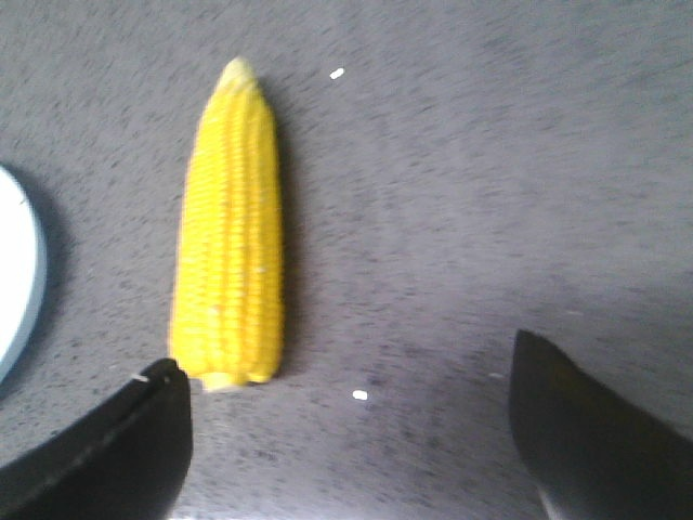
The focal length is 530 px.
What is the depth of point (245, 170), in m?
0.266
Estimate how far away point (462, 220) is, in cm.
28.0
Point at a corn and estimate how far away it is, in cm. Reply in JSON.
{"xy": [227, 314], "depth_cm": 23.3}
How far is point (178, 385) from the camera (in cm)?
10.8
